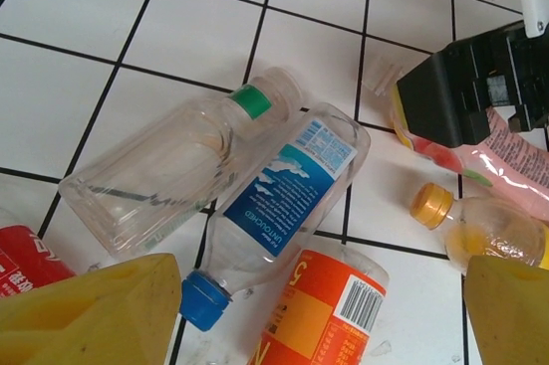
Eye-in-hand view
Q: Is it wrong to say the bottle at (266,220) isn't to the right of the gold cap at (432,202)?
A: no
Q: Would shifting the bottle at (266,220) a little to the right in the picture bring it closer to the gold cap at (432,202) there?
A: yes
